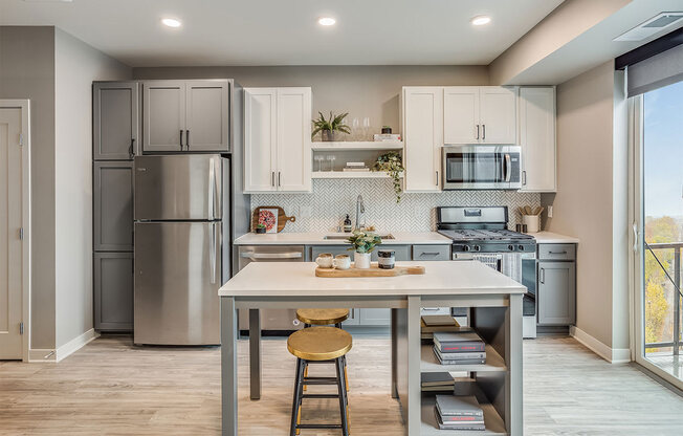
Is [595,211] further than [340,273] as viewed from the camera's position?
Yes

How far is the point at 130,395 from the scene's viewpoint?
103 inches

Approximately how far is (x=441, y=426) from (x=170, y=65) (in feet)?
13.8

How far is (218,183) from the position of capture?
3.37 metres

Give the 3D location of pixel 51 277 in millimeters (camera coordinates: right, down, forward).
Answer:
(-2390, 488, 3143)

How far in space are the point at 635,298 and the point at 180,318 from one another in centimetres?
381

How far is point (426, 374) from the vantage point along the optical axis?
7.84ft

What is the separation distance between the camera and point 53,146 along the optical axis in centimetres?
313

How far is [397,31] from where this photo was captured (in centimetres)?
331

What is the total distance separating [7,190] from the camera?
3133 millimetres

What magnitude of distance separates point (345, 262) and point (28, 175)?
279 cm

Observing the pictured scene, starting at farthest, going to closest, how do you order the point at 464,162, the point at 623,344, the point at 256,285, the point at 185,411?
1. the point at 464,162
2. the point at 623,344
3. the point at 185,411
4. the point at 256,285

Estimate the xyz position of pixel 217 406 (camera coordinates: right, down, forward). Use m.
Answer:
(-0.80, 1.22, 2.46)

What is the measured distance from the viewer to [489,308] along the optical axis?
219 cm

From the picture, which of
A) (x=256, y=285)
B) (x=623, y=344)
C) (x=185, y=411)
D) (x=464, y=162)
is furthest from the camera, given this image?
(x=464, y=162)

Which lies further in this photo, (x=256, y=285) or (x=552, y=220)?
(x=552, y=220)

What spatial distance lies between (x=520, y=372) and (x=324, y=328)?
3.44 feet

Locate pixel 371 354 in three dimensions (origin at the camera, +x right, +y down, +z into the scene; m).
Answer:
(0.26, 1.17, 3.27)

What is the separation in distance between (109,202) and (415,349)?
316cm

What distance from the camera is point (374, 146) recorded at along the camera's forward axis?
3896mm

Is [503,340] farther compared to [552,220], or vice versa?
[552,220]

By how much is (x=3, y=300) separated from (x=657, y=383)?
5.11 meters

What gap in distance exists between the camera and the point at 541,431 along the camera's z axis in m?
2.17
